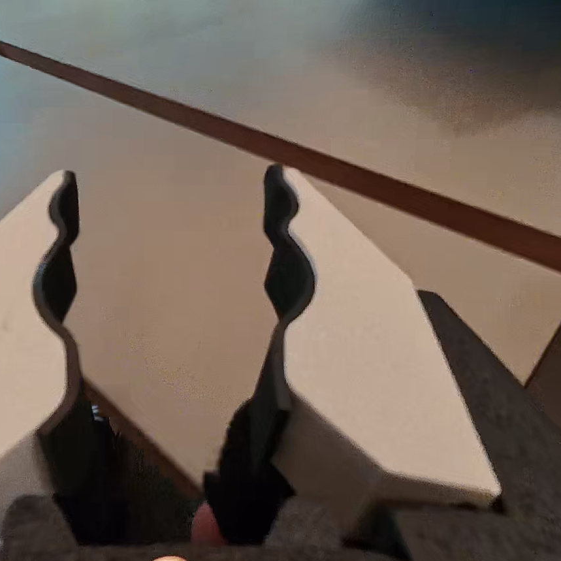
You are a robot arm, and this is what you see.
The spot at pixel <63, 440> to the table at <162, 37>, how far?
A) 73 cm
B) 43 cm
B) 43 cm
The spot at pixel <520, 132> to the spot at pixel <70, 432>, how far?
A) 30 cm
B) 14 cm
A) 30 cm
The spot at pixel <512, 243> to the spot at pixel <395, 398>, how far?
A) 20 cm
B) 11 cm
A) 20 cm
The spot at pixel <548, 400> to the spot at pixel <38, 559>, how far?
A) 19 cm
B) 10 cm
A) 19 cm
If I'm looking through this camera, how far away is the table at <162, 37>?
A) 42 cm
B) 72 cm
A) 42 cm
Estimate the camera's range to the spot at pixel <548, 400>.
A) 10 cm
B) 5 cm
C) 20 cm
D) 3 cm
C) 20 cm
